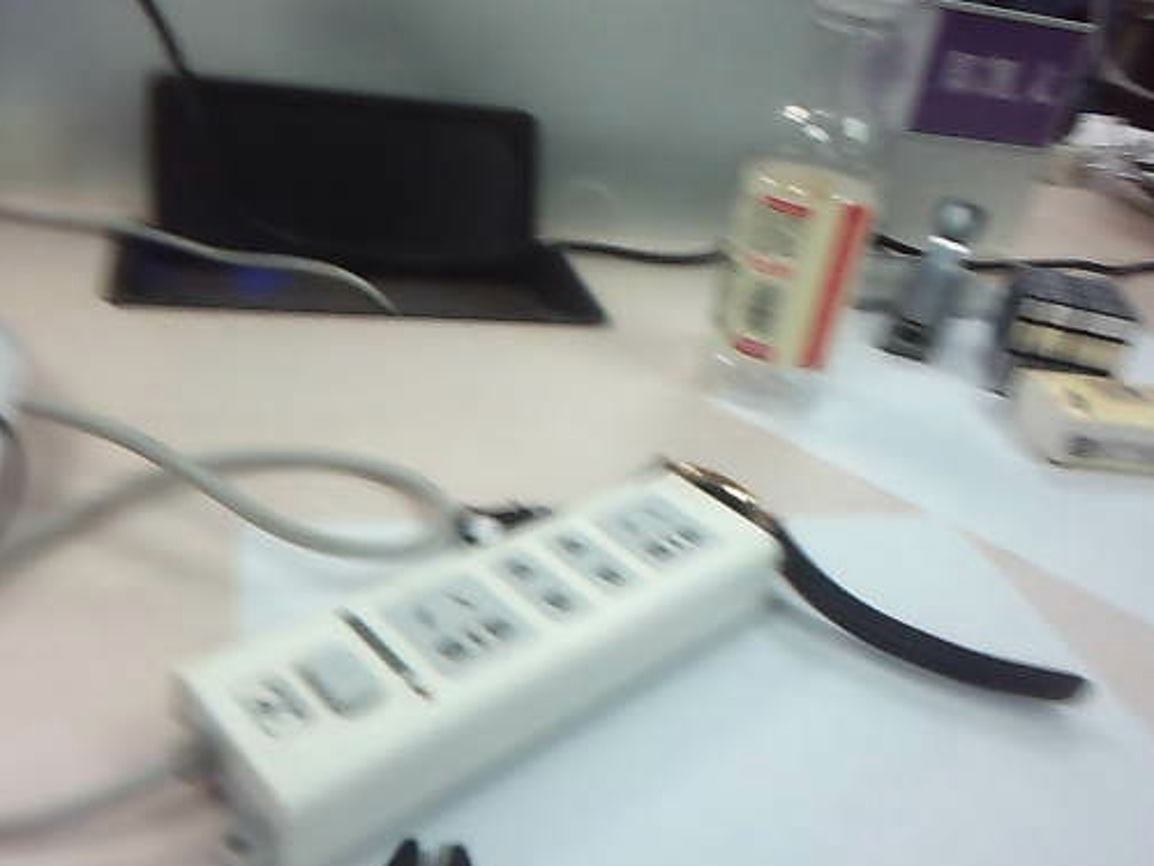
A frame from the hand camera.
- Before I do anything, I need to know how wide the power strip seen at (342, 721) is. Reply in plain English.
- From the image, the width of the power strip seen at (342, 721) is estimated at 6.1 cm.
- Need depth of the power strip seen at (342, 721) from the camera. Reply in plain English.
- In camera coordinates, the power strip seen at (342, 721) has a depth of 26.3 cm.
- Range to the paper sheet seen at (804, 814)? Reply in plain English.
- From the viewpoint of this photo, the paper sheet seen at (804, 814) is 30.4 cm away.
